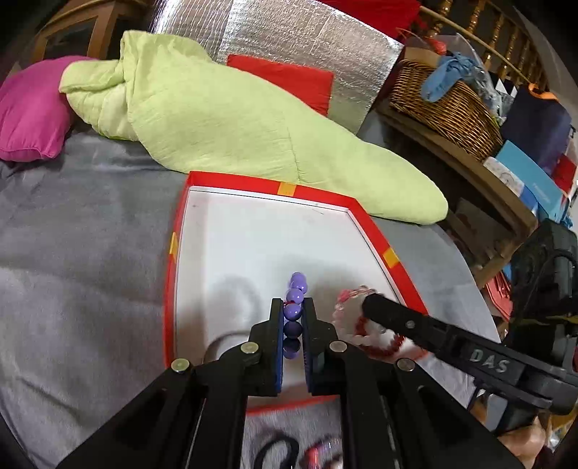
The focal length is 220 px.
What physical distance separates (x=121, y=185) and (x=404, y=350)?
418 mm

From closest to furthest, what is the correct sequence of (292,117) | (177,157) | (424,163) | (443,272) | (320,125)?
(177,157) < (292,117) < (320,125) < (443,272) < (424,163)

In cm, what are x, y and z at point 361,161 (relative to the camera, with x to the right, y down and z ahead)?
(13.2, -15.6, 36.6)

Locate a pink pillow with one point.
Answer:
(29, 112)

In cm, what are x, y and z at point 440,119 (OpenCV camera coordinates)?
(49.5, -41.5, 50.3)

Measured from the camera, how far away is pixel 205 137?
272 millimetres

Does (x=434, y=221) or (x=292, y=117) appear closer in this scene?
(x=292, y=117)

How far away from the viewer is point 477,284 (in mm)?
549

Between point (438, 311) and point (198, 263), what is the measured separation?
1.143ft

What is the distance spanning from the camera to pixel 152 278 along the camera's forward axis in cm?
17.7

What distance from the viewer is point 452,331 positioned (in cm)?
8.0

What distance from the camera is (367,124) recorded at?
0.915 meters

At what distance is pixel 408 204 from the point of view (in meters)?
0.411

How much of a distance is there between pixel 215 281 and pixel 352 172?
29.5cm

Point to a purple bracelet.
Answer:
[293,314]

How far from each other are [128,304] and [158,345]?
1.82 inches

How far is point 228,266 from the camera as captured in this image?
21.2 cm

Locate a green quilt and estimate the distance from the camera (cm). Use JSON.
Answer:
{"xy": [224, 122], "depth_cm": 26.7}

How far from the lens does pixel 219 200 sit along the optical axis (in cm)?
27.5

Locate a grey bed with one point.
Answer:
(79, 274)

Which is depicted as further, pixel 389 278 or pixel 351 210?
pixel 351 210
